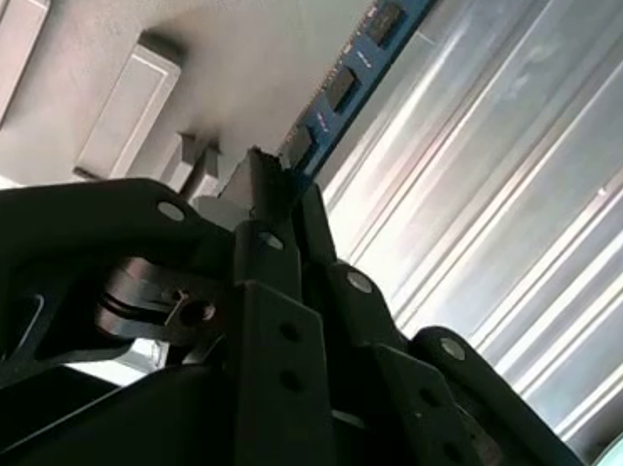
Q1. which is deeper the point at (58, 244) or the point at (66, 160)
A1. the point at (66, 160)

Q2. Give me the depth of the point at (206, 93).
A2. 24.1 centimeters

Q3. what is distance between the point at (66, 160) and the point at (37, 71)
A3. 3.5 centimeters

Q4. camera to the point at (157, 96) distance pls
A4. 22.8 centimeters

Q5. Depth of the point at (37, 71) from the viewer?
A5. 22.7 centimeters

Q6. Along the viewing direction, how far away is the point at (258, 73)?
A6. 24.1 centimeters

